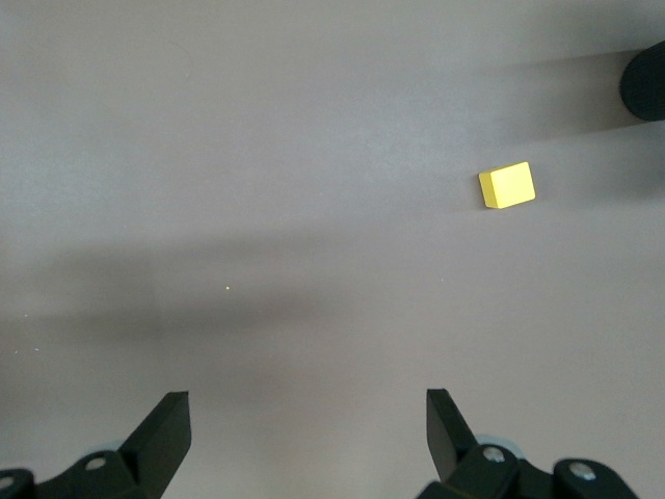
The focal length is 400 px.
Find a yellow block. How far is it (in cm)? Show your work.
Position in the image: (505, 184)
Endpoints: (502, 167), (512, 205)
Span in pixels = sqrt((512 - 502)^2 + (205 - 167)^2) = 39 px
Actual span ≈ 5.0 cm
Distance from the camera = focal length * actual span / span in pixels = 400 * 5.0 / 39 = 51.3 cm
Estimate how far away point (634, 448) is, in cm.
61.2
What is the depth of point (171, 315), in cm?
59.8
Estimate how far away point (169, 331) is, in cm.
60.2
